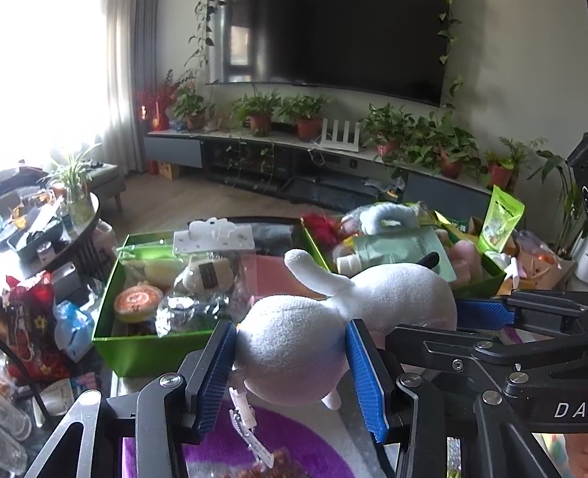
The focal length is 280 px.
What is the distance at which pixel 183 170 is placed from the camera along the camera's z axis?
221.7 cm

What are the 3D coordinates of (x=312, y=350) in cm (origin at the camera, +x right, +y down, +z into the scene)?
(0.7, 4.3, 10.3)

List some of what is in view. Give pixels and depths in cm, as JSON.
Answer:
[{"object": "white plush rabbit", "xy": [296, 353], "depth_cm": 10.1}, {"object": "purple rug", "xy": [305, 459], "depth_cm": 20.1}]

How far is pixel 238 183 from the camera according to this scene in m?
1.909

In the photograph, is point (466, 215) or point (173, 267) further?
point (466, 215)

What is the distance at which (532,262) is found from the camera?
1.038m

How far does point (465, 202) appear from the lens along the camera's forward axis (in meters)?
1.268

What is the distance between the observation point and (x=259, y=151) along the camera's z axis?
5.687ft

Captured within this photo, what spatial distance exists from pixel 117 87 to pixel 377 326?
8.873 ft

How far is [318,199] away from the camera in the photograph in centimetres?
163.4

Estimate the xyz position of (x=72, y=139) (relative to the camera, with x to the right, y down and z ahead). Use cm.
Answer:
(-182.4, -85.1, 171.3)

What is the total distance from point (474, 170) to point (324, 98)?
0.943 metres

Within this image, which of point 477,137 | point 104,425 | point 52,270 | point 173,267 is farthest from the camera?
point 477,137

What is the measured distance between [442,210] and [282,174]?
971mm

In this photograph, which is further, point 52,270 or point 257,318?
point 52,270

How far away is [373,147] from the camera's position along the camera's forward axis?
154.8cm

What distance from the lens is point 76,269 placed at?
1.964 feet

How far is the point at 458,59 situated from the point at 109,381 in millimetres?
1923
